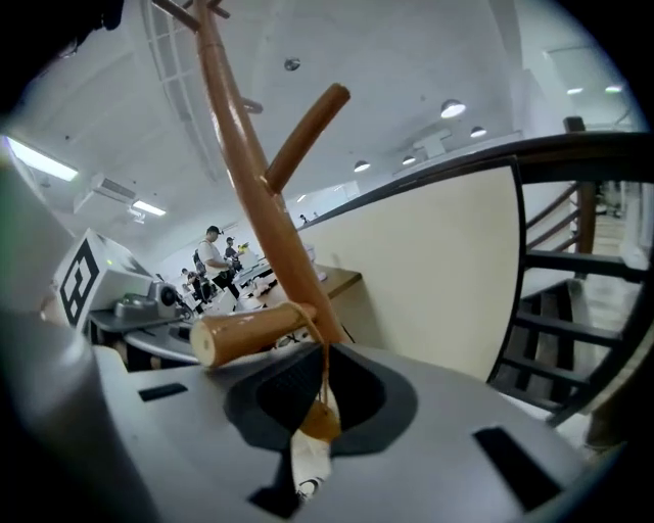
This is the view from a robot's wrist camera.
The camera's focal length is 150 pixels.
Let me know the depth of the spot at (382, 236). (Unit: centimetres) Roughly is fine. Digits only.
45
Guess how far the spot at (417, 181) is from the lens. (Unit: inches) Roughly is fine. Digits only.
12
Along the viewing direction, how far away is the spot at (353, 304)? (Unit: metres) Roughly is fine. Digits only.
0.87
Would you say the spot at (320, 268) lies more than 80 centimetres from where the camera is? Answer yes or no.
yes
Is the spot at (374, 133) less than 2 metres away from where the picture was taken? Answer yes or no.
no
